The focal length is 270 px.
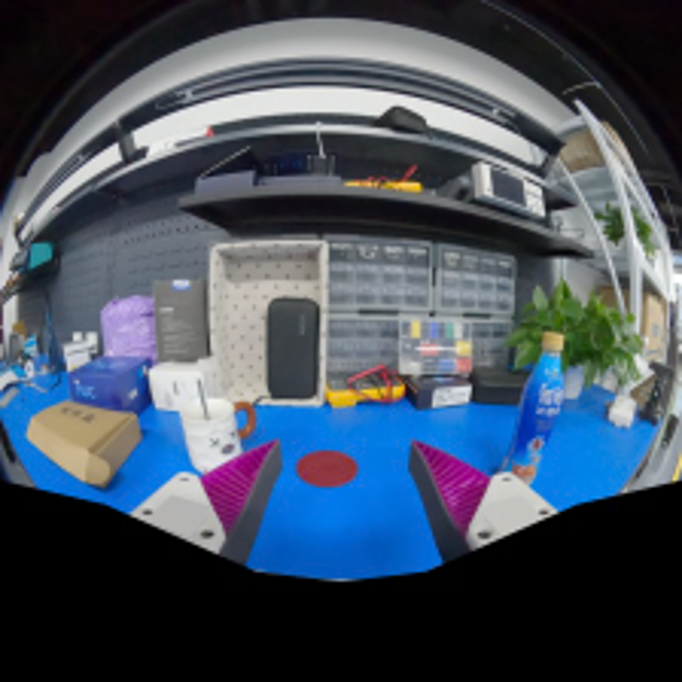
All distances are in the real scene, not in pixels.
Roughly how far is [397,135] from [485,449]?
72.9 centimetres

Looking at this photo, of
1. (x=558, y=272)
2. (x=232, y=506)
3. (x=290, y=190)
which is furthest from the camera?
(x=558, y=272)

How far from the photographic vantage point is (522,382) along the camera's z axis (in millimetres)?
524

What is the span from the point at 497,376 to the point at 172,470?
703 millimetres

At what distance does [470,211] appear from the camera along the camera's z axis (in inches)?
18.68

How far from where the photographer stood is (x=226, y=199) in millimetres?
444

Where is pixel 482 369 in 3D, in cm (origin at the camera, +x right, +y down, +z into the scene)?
(36.3, 7.9, 62.1)

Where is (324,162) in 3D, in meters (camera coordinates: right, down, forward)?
(-0.048, -0.461, 0.582)

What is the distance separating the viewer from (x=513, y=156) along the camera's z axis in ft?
2.29

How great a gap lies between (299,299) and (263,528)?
1.426 feet

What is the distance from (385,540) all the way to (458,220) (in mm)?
667

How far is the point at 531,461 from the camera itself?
245 mm

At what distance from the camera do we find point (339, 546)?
222 mm

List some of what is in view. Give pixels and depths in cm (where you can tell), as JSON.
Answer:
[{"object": "green plant", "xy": [580, 330]}, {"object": "water bottle", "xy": [543, 403]}, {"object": "blue table", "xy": [351, 503], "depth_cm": 29.1}]

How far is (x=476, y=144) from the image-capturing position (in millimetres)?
681

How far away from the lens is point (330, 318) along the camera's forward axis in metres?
0.64

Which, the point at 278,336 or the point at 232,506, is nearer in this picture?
the point at 232,506

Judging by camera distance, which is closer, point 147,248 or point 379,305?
point 379,305
